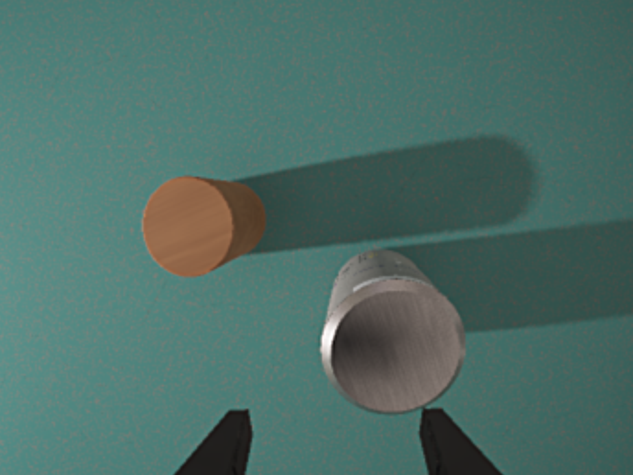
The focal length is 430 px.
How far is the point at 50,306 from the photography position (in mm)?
329

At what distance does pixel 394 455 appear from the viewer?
31.5cm

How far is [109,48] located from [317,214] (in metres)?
0.22

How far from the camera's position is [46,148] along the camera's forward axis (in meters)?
0.32

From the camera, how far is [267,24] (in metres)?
0.29

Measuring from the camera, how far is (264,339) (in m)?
0.31

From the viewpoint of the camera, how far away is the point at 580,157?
0.28m

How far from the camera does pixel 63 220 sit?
320mm

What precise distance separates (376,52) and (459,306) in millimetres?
194

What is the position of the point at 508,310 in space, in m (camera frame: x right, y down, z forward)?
(0.143, 0.055, 0.297)

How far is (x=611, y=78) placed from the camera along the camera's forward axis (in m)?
0.27

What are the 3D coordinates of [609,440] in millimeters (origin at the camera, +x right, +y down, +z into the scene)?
(264, 189, 299)
